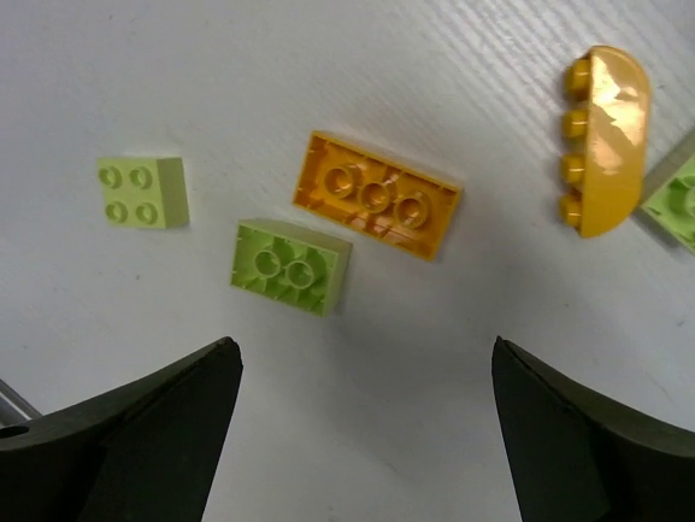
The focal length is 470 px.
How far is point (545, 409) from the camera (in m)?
0.10
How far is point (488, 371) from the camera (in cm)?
22.9
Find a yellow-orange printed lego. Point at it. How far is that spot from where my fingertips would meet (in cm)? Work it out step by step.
Where the fingertips would meet: pixel (365, 349), depth ≈ 14.9 cm
Yellow-orange printed lego: pixel (606, 83), depth ≈ 15.3 cm
Forward = object depth - fingertip depth = 15.3 - 14.9 = 0.4 cm
Right of the fingertips ≈ 7.9 cm
Down from the fingertips ≈ -8.6 cm
Straight-line distance = √(forward² + right² + down²) = √(0.4² + 7.9² + (-8.6)²) = 11.7 cm
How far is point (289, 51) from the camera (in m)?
0.20
